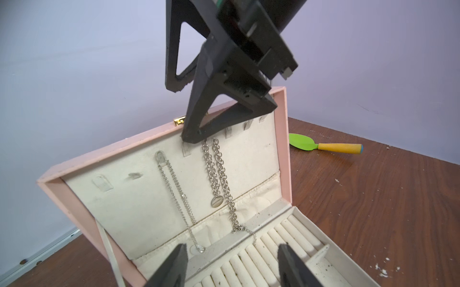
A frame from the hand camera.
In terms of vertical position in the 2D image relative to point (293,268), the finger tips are further up.
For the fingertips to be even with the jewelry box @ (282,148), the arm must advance 16.5cm.
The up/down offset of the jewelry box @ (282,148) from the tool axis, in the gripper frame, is 2.2cm down.
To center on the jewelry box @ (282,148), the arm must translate right.
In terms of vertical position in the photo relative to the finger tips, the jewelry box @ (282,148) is further up.
